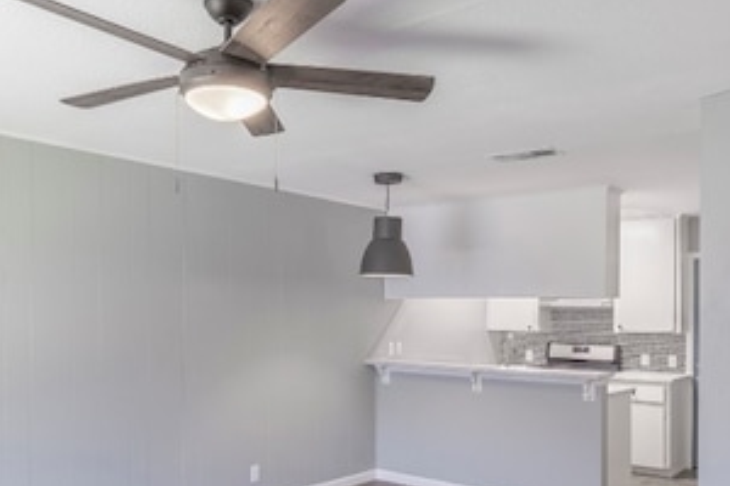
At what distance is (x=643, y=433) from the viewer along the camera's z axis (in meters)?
6.55

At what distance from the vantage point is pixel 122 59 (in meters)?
2.69

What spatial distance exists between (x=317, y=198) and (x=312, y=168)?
3.21 ft

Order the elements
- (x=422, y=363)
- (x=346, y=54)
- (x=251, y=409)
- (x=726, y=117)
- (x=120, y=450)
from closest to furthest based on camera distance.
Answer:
(x=346, y=54)
(x=726, y=117)
(x=120, y=450)
(x=251, y=409)
(x=422, y=363)

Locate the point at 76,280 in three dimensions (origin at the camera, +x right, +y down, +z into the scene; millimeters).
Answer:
(-1710, 229, 3954)

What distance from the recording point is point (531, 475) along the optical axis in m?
5.29

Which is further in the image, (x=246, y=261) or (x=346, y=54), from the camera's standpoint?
(x=246, y=261)

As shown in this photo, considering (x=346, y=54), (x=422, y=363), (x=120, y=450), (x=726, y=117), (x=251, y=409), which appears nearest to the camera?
(x=346, y=54)

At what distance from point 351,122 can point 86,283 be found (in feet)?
6.01

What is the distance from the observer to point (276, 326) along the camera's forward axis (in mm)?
5232

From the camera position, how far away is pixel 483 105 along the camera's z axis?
11.2 ft

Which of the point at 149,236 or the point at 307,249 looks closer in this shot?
the point at 149,236

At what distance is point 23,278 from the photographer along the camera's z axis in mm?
3704

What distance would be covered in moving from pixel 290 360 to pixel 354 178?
1.49 m

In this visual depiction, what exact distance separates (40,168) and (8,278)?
65 centimetres

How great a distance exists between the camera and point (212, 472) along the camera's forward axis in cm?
465

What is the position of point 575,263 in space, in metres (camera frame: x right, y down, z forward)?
(1.53, 0.17, 5.28)

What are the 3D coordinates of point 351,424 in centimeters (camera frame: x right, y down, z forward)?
(-13, 158, 589)

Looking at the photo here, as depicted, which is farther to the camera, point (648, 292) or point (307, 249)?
point (648, 292)

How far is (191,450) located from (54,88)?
2.57 meters

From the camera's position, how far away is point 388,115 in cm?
353

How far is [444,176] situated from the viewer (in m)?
5.05

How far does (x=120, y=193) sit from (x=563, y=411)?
139 inches
